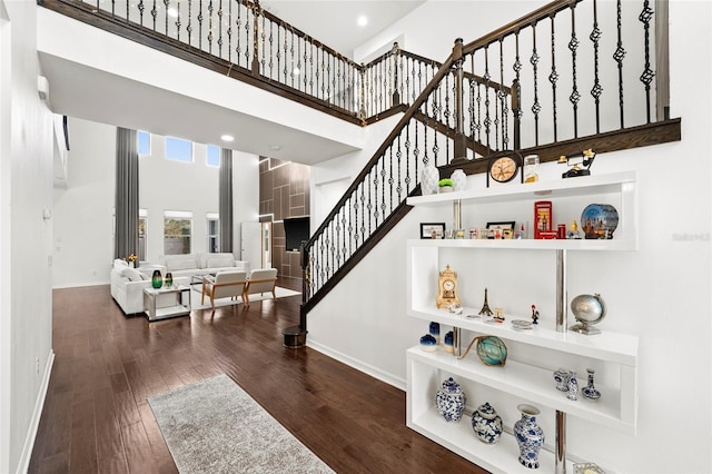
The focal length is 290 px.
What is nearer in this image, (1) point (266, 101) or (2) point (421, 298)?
(2) point (421, 298)

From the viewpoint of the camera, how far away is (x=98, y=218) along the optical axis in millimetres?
8984

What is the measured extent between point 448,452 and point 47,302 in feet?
12.8

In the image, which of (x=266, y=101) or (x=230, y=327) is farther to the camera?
(x=230, y=327)

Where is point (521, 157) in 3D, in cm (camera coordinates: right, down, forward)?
(111, -53, 198)

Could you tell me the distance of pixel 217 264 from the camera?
9.85 metres

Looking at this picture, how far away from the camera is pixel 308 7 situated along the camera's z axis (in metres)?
6.09

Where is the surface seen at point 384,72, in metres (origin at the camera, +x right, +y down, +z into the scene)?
(0.51, -2.96, 5.31)

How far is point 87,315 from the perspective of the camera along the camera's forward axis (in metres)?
5.50

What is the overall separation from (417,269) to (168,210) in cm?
1060

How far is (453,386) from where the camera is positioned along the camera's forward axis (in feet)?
7.38

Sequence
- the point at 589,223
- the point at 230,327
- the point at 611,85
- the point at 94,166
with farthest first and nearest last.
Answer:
the point at 94,166 > the point at 230,327 > the point at 611,85 > the point at 589,223

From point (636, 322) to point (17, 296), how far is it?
3.49 metres

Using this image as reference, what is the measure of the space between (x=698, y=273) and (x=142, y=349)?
5.20 metres

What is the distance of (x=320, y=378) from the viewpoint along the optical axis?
3033mm

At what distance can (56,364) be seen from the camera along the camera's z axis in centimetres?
333

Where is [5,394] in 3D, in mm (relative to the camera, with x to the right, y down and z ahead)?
(-1717, 770, 1442)

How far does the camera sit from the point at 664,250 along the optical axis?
1.57 metres

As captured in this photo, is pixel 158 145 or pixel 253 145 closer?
pixel 253 145

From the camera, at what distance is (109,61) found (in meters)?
2.76

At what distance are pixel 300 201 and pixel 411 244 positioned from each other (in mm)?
7876

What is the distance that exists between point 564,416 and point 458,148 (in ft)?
6.58

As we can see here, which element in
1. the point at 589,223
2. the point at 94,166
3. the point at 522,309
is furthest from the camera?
the point at 94,166
